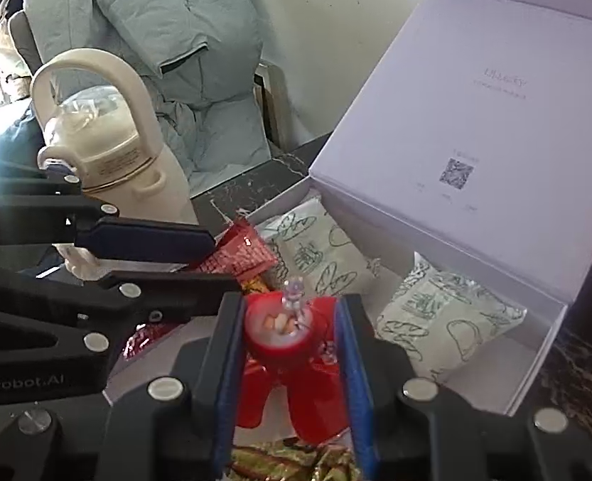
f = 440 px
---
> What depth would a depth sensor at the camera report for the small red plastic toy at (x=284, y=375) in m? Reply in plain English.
Approximately 0.114 meters.
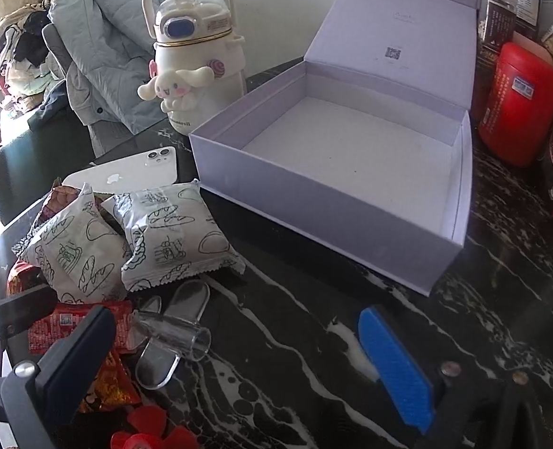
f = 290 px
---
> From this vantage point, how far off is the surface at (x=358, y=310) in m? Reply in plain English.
It's about 0.193 meters away.
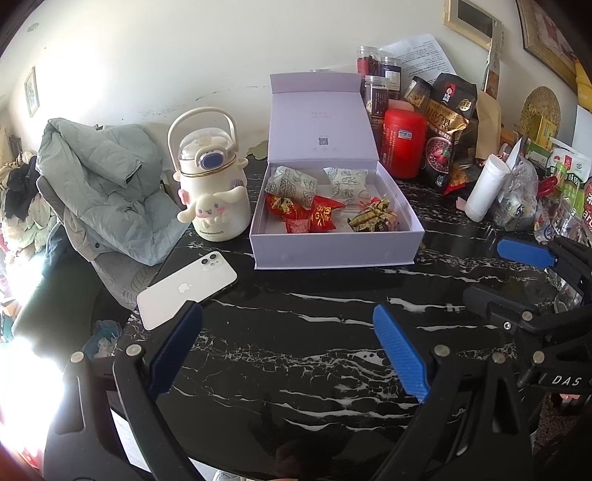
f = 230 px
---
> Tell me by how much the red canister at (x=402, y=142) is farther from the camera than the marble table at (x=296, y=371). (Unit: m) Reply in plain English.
By about 0.218 meters.
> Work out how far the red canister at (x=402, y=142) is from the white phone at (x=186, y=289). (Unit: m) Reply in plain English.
They're about 0.491 meters apart.
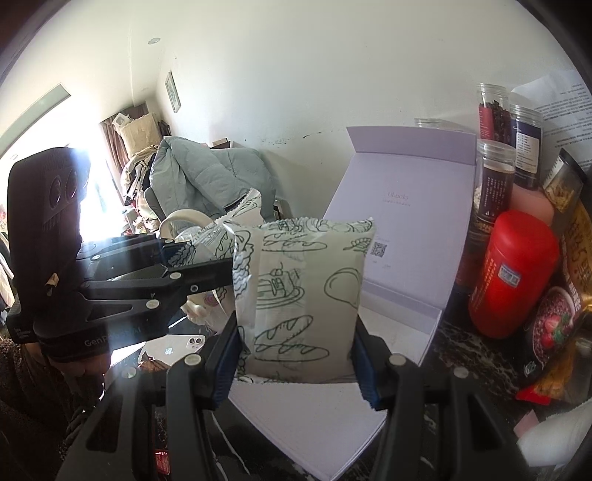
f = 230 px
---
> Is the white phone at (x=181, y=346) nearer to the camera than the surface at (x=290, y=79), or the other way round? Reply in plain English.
That would be the white phone at (x=181, y=346).
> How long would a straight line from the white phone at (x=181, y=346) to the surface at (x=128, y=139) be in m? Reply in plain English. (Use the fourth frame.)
Roughly 3.080 meters in a straight line.
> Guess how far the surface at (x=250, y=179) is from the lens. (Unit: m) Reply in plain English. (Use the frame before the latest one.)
Somewhere near 0.512 meters.
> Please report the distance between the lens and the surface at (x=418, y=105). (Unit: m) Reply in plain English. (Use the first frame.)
The surface at (x=418, y=105) sits about 0.321 meters away.
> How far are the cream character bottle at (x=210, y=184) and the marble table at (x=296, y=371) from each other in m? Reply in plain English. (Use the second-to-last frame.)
The distance is about 0.241 meters.
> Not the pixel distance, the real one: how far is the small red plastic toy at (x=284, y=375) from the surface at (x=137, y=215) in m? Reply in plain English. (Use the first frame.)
Close to 0.198 meters.
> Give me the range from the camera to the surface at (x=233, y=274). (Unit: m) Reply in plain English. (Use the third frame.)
0.292 meters from the camera.
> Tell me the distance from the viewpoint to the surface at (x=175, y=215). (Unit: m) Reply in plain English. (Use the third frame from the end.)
0.181 meters, roughly.
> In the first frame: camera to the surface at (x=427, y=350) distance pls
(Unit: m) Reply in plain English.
I'd estimate 0.235 meters.
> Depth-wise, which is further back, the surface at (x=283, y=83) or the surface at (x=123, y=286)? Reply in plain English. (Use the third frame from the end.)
That's the surface at (x=283, y=83).
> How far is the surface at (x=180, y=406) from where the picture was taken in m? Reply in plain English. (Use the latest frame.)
The camera is 0.051 meters from the surface at (x=180, y=406).
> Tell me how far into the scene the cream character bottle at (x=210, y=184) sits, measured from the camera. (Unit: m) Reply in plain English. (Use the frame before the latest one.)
I'd say 0.276 meters.
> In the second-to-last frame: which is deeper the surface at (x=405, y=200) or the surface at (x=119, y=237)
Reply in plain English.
Probably the surface at (x=119, y=237).
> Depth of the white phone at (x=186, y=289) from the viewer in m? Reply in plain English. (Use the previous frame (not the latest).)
Looks like 0.274 meters.
